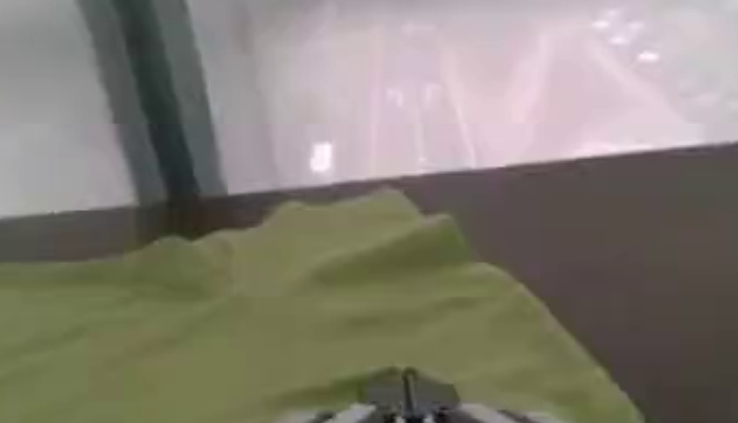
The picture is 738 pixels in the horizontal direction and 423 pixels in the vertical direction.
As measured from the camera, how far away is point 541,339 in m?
0.368

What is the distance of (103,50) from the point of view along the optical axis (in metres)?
0.697

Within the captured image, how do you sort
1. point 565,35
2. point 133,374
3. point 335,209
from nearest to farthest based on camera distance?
1. point 133,374
2. point 335,209
3. point 565,35

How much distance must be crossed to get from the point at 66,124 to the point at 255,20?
0.224 metres

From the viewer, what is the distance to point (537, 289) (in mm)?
420

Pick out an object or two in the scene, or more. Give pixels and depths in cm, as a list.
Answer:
- T-shirt (20,408): 36.6 cm

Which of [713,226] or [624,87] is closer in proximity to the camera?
[713,226]

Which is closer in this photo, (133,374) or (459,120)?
(133,374)

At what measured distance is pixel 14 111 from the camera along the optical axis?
2.340ft

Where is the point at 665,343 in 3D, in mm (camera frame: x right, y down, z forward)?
(154, 69, 366)

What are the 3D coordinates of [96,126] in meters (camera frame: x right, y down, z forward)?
(-0.279, -0.086, 0.725)

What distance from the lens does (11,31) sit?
68.1 cm

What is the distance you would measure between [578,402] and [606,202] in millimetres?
224

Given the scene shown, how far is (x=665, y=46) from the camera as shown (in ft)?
2.313

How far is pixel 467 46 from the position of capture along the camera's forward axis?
0.704 metres

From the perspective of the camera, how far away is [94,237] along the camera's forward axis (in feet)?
1.810

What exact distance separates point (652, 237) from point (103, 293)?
363 millimetres

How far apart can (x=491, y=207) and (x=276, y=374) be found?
0.229 metres
